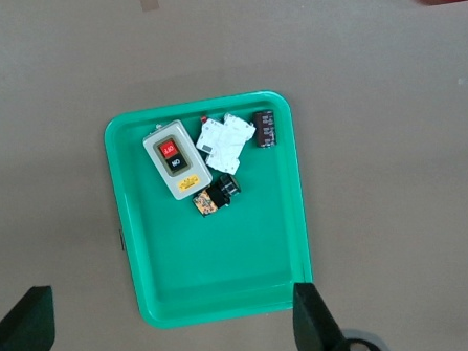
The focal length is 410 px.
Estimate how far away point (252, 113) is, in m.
0.577
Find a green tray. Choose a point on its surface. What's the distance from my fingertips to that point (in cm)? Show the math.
Where the fingertips would meet: pixel (175, 292), depth ~ 16.4 cm
Green tray: pixel (234, 262), depth ~ 62.4 cm
Forward = object depth - fingertip depth = 62.4 - 16.4 = 46.0 cm
Right of the fingertips ~ 6.1 cm
Down from the fingertips ~ 12.8 cm
Distance = sqrt(forward**2 + right**2 + down**2) = sqrt(46.0**2 + 6.1**2 + 12.8**2) = 48.1 cm
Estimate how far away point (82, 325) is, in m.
0.640
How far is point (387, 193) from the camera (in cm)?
61.2
